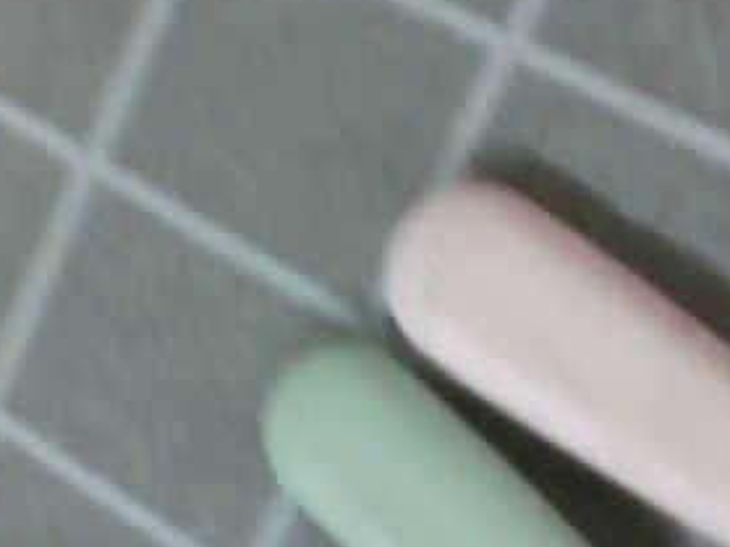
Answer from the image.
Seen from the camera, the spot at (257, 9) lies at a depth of 0.234 m.
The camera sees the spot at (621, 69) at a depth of 0.212 m.
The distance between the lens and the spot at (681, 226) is 0.206 m.
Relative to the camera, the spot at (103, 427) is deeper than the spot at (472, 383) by 0.038 m.
